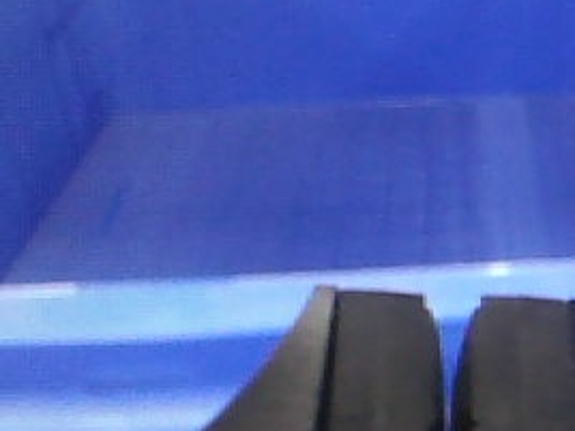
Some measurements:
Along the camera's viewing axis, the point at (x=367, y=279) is 191 mm out.
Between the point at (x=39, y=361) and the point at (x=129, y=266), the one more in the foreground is the point at (x=39, y=361).
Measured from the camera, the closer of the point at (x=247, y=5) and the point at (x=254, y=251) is the point at (x=254, y=251).
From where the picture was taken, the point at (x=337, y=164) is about 551 mm away.
